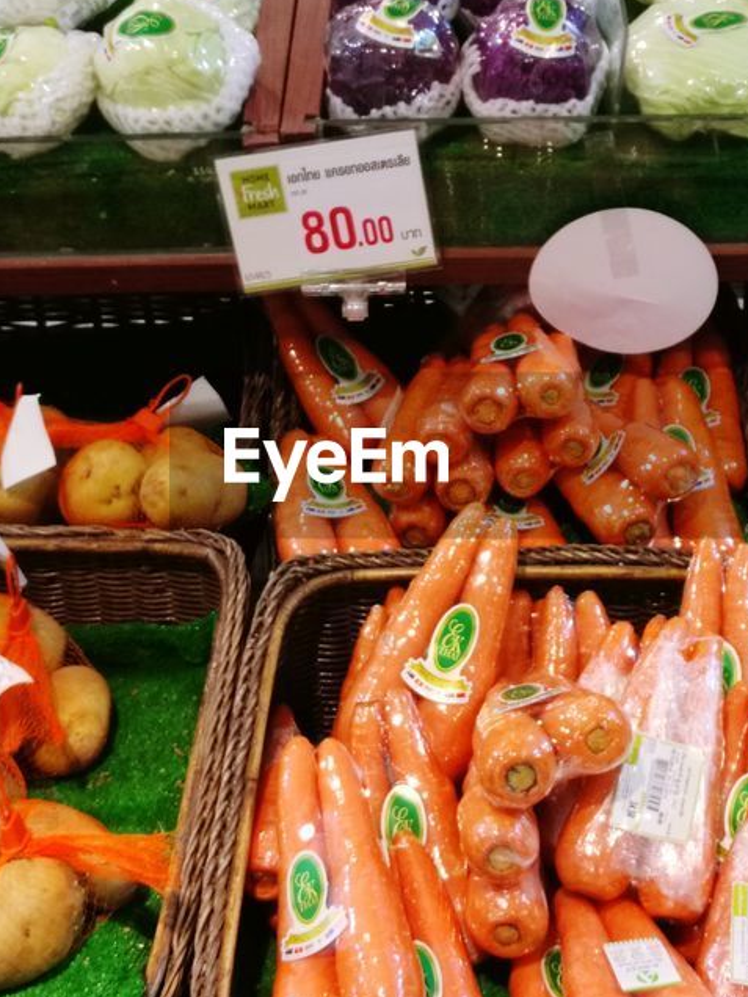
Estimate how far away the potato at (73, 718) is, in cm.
155.3
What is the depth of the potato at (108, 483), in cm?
173.2
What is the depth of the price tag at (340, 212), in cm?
134.9
